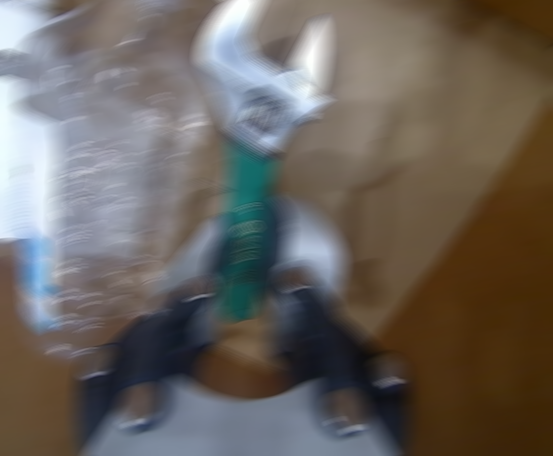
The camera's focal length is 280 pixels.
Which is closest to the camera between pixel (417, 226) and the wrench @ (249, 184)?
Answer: the wrench @ (249, 184)
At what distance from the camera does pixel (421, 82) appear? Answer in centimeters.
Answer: ~10.7 cm
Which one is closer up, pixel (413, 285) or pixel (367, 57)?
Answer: pixel (367, 57)
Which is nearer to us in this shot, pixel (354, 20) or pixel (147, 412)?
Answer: pixel (147, 412)
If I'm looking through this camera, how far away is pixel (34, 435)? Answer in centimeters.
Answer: ~10.7 cm
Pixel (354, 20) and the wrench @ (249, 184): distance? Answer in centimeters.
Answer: ~7.4 cm
